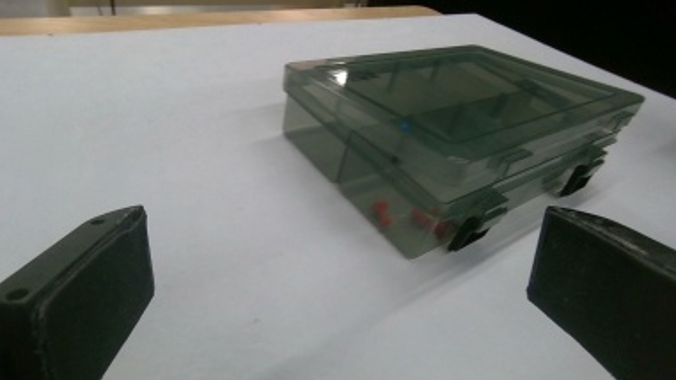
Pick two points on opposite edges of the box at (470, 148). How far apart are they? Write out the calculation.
Real size ≈ 20.5 cm
Opposite edges: (312, 163), (616, 135)
Apparent size = sqrt((616 - 312)^2 + (163 - 135)^2) = 305 px
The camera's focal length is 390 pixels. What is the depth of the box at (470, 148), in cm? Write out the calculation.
Distance from the camera = focal length * real size / apparent size = 390 * 20.5 / 305 = 26.2 cm
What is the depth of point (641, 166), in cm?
32.2
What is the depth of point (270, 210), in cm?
20.9
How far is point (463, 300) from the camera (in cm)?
18.5
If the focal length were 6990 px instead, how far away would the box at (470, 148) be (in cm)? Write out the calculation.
Distance from the camera = focal length * real size / apparent size = 6990 * 20.5 / 305 = 469.8 cm
